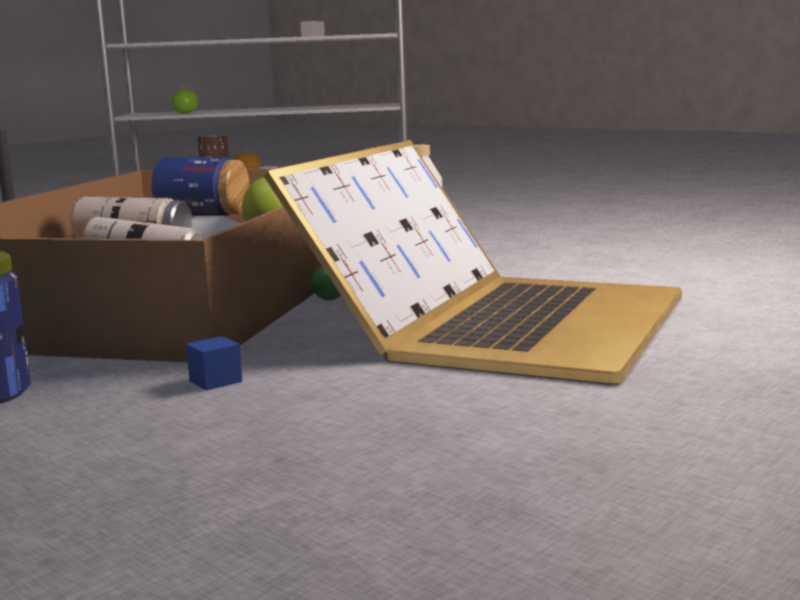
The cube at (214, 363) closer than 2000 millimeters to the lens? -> yes
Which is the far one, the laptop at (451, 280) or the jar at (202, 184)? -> jar
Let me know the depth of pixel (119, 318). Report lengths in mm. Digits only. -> 953
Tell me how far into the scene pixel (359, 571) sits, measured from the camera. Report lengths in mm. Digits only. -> 546
